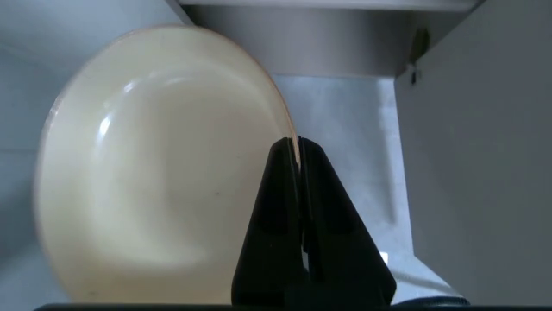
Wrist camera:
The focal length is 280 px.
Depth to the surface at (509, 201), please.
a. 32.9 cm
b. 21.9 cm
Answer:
a. 32.9 cm
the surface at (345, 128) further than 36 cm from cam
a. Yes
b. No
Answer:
a. Yes
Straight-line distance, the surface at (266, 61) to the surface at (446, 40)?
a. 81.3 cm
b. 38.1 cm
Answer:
b. 38.1 cm
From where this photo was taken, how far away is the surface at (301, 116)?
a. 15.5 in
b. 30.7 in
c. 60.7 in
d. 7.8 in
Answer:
b. 30.7 in
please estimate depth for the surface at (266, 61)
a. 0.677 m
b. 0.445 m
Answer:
a. 0.677 m
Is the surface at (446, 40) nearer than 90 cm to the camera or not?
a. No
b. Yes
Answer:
b. Yes
